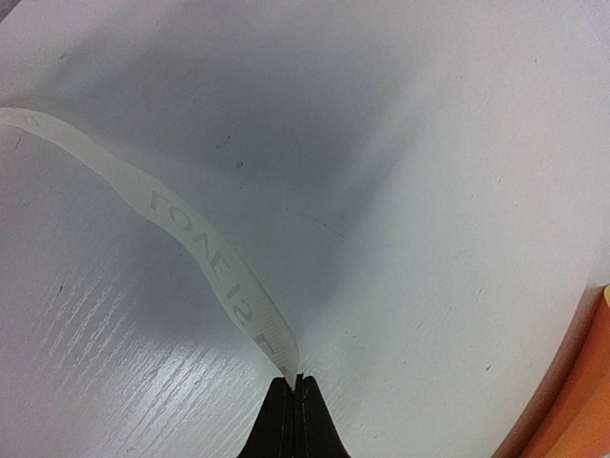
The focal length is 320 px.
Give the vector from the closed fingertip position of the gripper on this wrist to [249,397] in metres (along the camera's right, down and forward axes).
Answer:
(-0.022, 0.028, 0.040)

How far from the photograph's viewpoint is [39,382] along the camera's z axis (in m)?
0.105

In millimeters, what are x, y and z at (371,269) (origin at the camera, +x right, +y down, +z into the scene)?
(34, 21, 144)

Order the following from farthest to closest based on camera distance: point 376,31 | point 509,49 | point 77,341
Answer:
1. point 509,49
2. point 376,31
3. point 77,341

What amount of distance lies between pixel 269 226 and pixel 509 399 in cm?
23.3

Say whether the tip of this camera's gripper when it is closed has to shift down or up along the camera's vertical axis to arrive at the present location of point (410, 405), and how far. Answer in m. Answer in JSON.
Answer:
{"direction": "down", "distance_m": 0.054}

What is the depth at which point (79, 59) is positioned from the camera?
0.102 metres

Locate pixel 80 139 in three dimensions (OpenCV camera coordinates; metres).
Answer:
(-0.085, -0.033, 0.106)

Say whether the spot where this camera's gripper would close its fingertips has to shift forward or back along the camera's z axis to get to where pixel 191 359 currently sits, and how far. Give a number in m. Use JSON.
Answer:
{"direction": "forward", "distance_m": 0.031}

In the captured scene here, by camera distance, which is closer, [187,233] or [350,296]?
[187,233]

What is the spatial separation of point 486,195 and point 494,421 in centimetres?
18.0

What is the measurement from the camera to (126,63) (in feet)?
0.354

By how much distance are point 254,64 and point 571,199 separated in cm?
24.8

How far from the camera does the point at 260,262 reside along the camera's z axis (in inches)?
5.11

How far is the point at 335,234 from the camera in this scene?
5.43 inches

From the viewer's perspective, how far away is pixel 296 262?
13.4 centimetres

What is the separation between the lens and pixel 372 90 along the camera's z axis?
137 millimetres

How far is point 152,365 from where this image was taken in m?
0.120

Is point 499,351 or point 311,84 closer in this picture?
point 311,84

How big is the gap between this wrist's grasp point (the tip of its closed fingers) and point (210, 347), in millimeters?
49

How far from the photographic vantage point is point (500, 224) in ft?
0.547

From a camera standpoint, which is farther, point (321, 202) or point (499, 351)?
point (499, 351)

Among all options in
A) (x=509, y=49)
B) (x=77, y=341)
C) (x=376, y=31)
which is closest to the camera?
(x=77, y=341)

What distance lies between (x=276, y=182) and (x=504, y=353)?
7.56 inches

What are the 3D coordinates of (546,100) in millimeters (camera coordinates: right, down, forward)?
(182, -89, 176)

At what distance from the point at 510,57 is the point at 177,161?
0.210 m

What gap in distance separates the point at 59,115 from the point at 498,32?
0.819 feet
